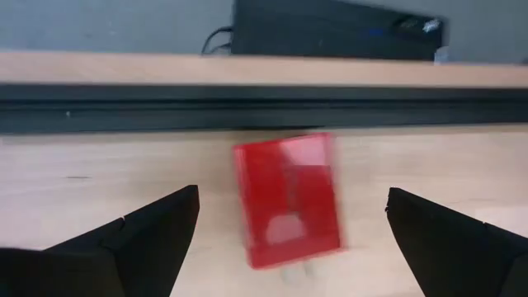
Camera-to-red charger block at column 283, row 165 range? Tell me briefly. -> 120 mm from the camera.
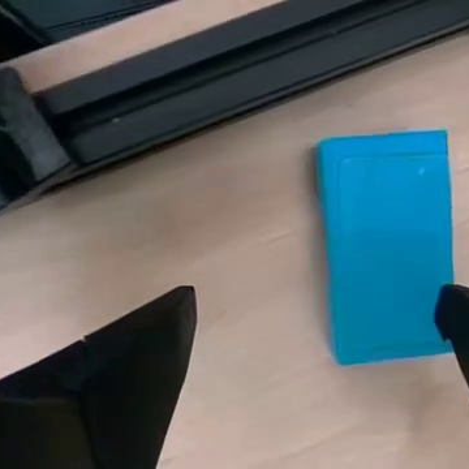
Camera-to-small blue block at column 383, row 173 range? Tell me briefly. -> 115 mm from the camera.
